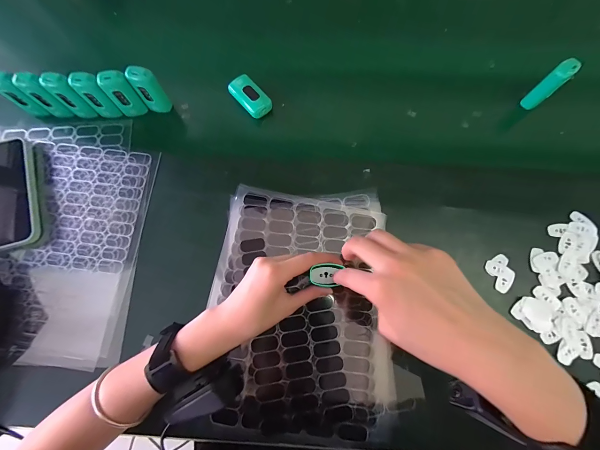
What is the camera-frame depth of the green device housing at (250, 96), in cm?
40.9
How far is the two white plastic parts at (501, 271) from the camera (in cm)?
34.5
